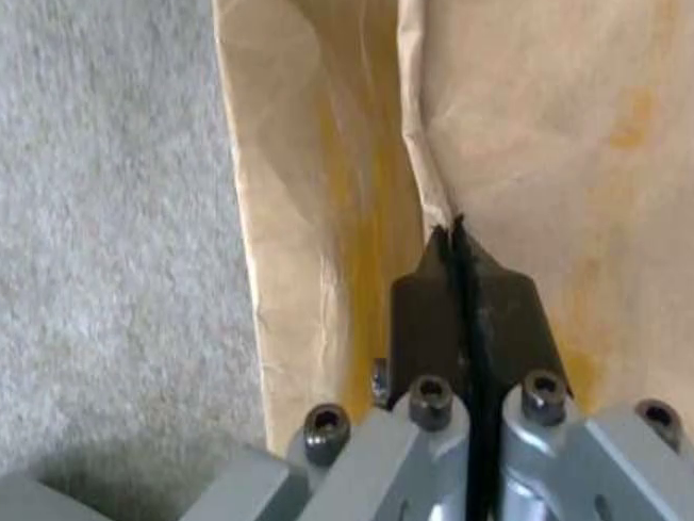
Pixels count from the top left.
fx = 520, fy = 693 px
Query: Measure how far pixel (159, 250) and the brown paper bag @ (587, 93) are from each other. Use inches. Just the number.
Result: 7.9
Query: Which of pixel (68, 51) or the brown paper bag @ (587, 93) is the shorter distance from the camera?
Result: brown paper bag @ (587, 93)
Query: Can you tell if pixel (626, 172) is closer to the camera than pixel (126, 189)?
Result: yes
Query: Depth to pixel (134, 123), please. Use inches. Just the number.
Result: 9.8
